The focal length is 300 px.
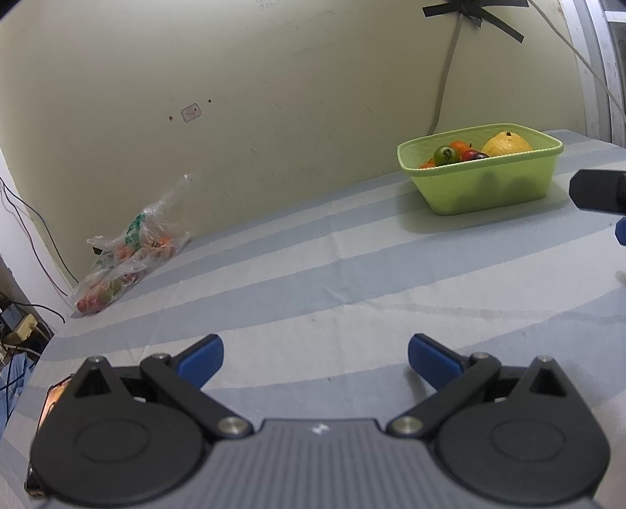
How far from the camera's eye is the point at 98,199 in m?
0.50

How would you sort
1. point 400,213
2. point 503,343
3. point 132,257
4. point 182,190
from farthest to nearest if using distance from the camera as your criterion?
1. point 182,190
2. point 132,257
3. point 400,213
4. point 503,343

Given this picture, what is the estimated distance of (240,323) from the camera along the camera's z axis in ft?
0.79

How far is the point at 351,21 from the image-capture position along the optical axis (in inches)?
13.74

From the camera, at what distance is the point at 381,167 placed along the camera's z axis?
0.47 metres

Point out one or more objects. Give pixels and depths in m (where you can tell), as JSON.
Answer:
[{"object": "striped worktop", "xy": [313, 282], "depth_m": 0.255}, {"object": "green basket", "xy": [491, 186], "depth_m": 0.227}, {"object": "fruits", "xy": [467, 153]}]

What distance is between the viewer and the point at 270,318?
235 mm

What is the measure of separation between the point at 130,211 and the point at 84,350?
0.30 metres

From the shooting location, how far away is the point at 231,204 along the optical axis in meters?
0.51

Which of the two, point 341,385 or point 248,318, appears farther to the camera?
point 248,318

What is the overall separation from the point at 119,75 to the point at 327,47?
0.37m

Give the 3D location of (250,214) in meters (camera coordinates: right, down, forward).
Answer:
(-0.112, -0.073, 0.520)

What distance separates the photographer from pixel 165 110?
0.42 meters

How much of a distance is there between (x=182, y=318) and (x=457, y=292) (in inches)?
10.42

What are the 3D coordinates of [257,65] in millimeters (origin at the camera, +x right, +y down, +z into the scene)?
(-88, -299, 390)

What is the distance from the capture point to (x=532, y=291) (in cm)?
14.9

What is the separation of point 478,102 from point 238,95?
402 millimetres

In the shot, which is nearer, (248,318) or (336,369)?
(336,369)
